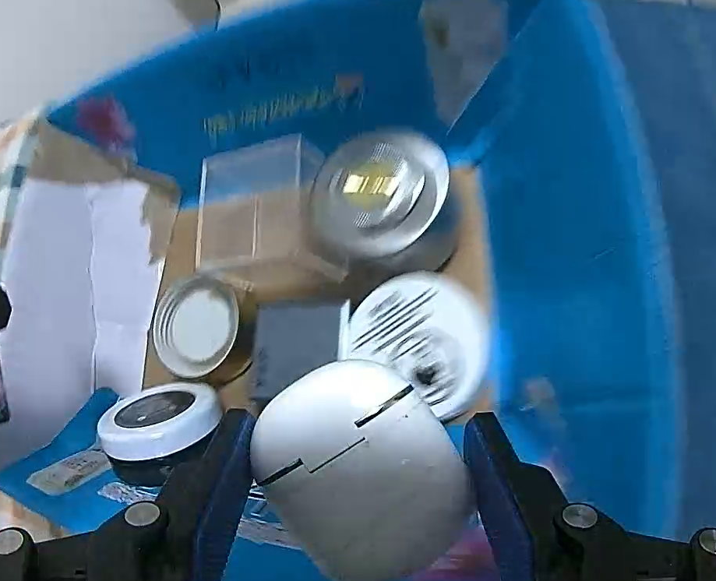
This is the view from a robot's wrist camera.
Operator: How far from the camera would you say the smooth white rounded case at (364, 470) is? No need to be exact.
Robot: I'd estimate 10 centimeters.
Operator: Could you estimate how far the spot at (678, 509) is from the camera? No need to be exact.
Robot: Roughly 19 centimeters from the viewpoint.
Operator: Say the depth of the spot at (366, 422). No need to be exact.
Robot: The spot at (366, 422) sits about 10 centimeters away.
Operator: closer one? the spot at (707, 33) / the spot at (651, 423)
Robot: Going with the spot at (651, 423).
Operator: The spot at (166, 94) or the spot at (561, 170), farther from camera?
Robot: Farther: the spot at (166, 94)
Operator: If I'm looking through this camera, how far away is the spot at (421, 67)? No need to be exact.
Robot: I'd say 23 centimeters.
